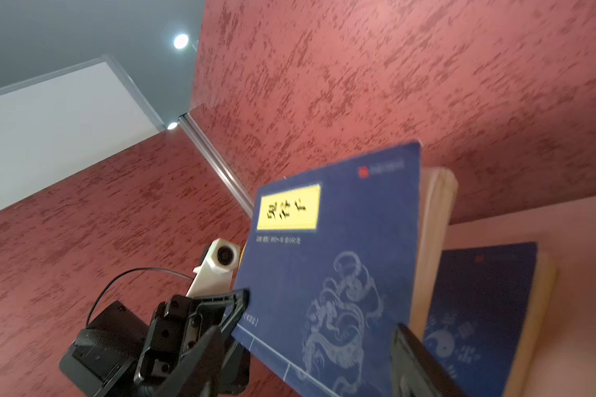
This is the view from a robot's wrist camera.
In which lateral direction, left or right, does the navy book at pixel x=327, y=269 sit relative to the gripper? right
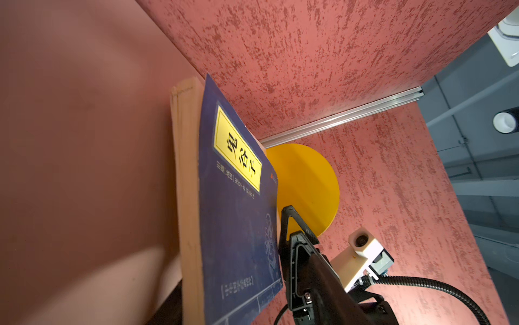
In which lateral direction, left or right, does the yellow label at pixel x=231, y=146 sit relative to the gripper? left
